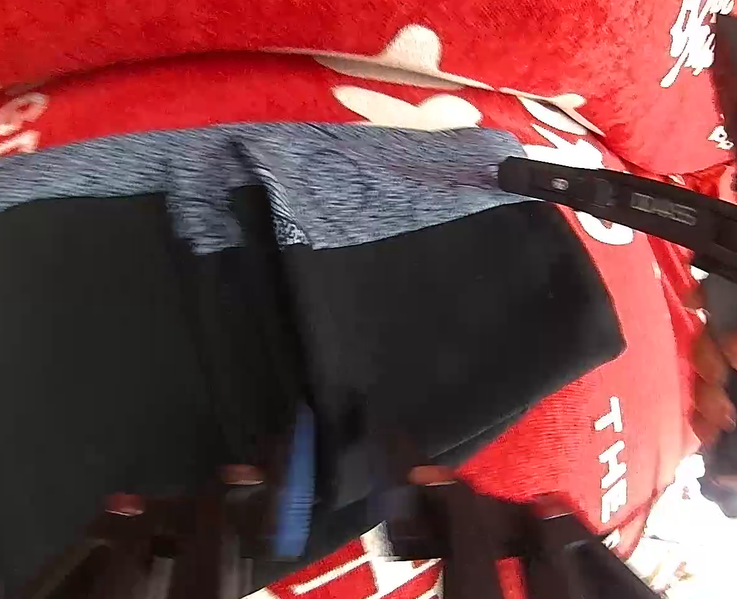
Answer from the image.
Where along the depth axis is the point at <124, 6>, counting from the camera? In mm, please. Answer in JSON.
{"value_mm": 105}
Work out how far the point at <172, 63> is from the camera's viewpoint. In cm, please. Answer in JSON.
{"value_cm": 16.7}
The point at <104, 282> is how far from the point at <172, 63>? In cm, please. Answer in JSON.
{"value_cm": 13.2}
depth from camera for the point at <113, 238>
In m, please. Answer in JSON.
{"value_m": 0.133}
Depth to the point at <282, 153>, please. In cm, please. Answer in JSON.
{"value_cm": 16.9}
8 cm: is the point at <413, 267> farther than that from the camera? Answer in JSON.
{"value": true}
